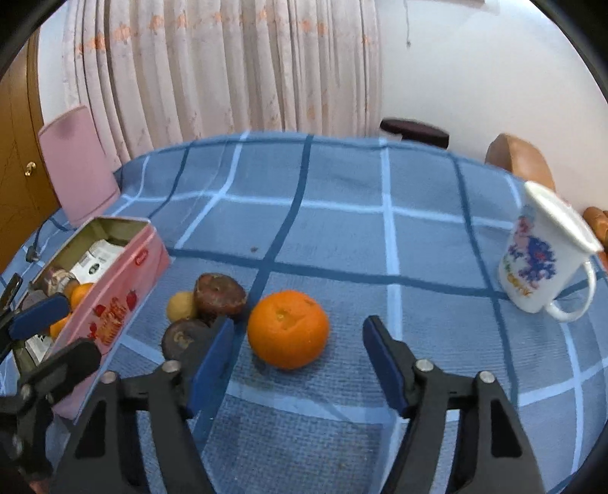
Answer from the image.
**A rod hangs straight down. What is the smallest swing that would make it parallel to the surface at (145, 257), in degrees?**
1

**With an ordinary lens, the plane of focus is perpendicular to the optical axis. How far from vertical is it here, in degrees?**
42

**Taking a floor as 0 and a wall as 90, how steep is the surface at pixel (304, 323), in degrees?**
16

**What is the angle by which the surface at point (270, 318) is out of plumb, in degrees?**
67

